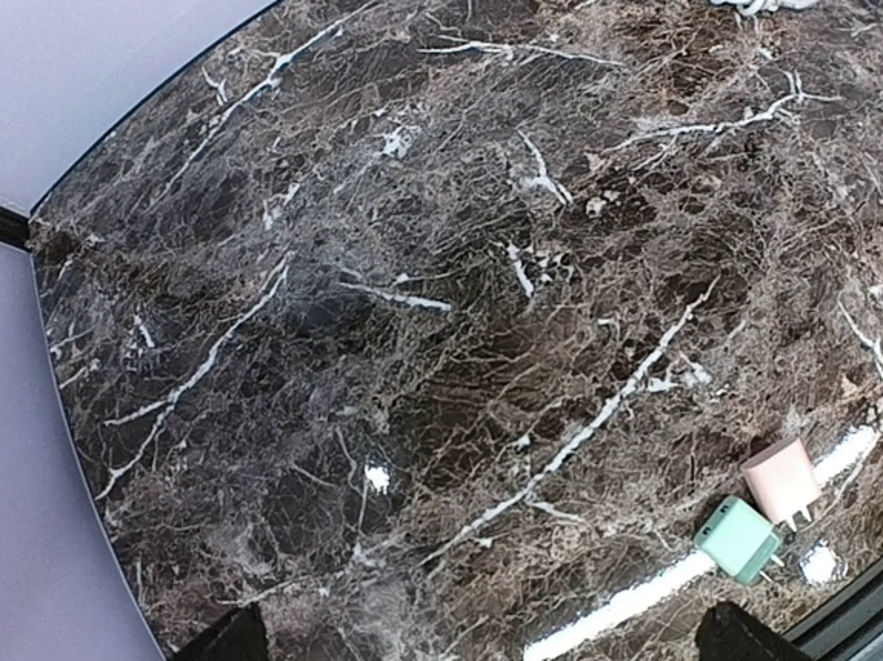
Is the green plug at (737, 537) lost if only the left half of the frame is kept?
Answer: Yes
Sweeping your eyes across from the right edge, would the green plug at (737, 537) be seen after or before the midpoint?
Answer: Before
